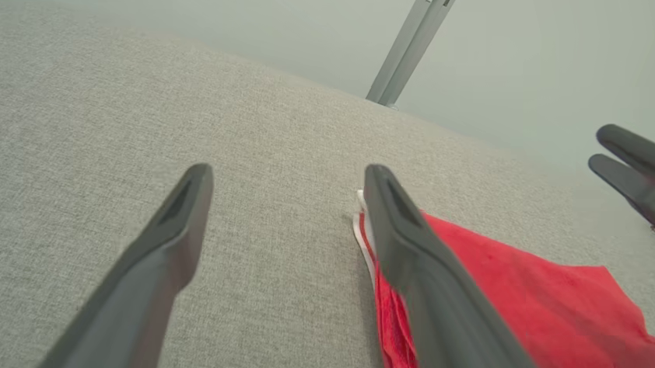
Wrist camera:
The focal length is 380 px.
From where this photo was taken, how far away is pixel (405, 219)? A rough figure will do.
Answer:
9cm
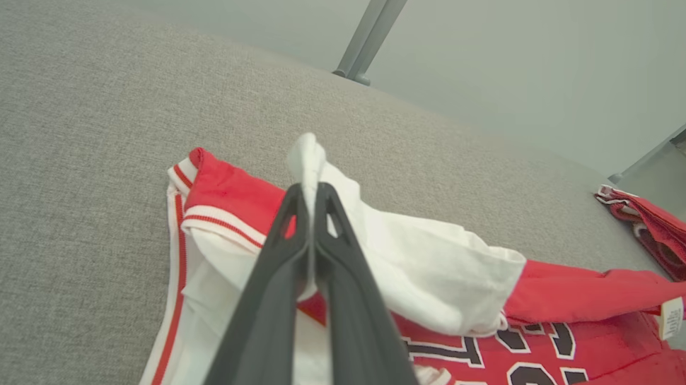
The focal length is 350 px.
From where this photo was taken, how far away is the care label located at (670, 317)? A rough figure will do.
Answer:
29cm
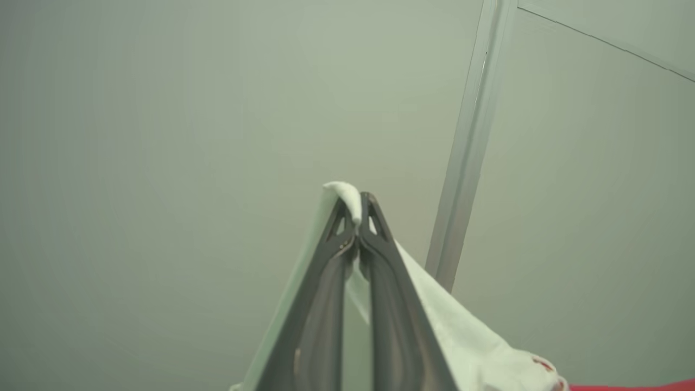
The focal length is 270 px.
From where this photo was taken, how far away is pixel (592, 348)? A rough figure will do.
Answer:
60cm
